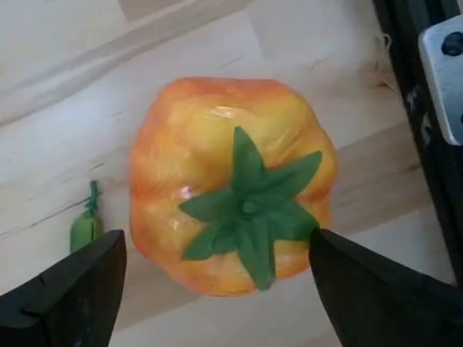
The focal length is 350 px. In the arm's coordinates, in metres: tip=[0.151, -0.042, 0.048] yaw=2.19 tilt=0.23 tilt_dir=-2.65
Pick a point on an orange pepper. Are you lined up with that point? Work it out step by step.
Orange pepper: pixel (230, 201)
Where the gripper would land: (220, 246)
Error right in the picture ≈ 0.003 m
Error up in the picture ≈ 0.014 m
Picture right, in the arm's axes = (cos(yaw), sin(yaw)) = (cos(2.19), sin(2.19)) = (-0.580, 0.814)
Picture up, in the arm's axes = (-sin(yaw), cos(yaw)) = (-0.814, -0.580)
Move = error right * picture right + error up * picture up = 0.003 * (-0.580, 0.814) + 0.014 * (-0.814, -0.580) = (-0.013, -0.006) m
New position = tip + move = (0.151, -0.042) + (-0.013, -0.006) = (0.138, -0.048) m
Distance to move = sqrt((-0.013)^2 + (-0.006)^2) = 0.014 m
Lined up (within 0.02 m)? 0.014 < 0.02, so yes
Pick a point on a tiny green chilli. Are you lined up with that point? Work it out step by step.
Tiny green chilli: pixel (85, 228)
Where the gripper would land: (220, 246)
Error right in the picture ≈ -0.056 m
Error up in the picture ≈ -0.008 m (as if seen from straight overhead; perspective puts the point's pixel above the landing spot)
Picture right, in the arm's axes = (cos(yaw), sin(yaw)) = (cos(2.19), sin(2.19)) = (-0.580, 0.814)
Picture up, in the arm's axes = (-sin(yaw), cos(yaw)) = (-0.814, -0.580)
Move = error right * picture right + error up * picture up = -0.056 * (-0.580, 0.814) + (-0.008) * (-0.814, -0.580) = (0.039, -0.041) m
New position = tip + move = (0.151, -0.042) + (0.039, -0.041) = (0.190, -0.083) m
Distance to move = sqrt(0.039^2 + (-0.041)^2) = 0.057 m
Lined up (within 0.02 m)? 0.057 >= 0.02, so no
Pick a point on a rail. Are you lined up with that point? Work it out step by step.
Rail: pixel (441, 163)
Where the gripper would land: (220, 246)
Error right in the picture ≈ 0.103 m
Error up in the picture ≈ 0.022 m
Picture right, in the arm's axes = (cos(yaw), sin(yaw)) = (cos(2.19), sin(2.19)) = (-0.580, 0.814)
Picture up, in the arm's axes = (-sin(yaw), cos(yaw)) = (-0.814, -0.580)
Move = error right * picture right + error up * picture up = 0.103 * (-0.580, 0.814) + 0.022 * (-0.814, -0.580) = (-0.078, 0.071) m
New position = tip + move = (0.151, -0.042) + (-0.078, 0.071) = (0.073, 0.029) m
Distance to move = sqrt((-0.078)^2 + 0.071^2) = 0.105 m
Lined up (within 0.02 m)? 0.105 >= 0.02, so no
